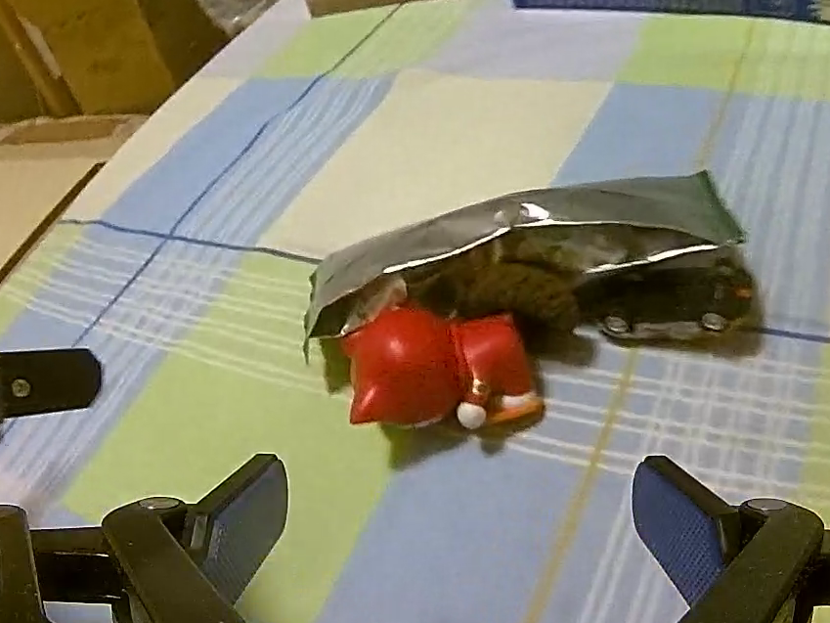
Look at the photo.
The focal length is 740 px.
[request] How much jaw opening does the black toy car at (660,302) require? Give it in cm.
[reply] 3.0cm
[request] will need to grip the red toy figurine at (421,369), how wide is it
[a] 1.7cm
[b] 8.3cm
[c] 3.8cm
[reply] c
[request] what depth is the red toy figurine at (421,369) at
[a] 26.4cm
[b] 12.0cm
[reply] a
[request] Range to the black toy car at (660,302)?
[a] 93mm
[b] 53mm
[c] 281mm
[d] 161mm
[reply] c
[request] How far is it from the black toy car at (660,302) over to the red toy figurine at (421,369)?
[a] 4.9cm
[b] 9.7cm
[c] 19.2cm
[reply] b
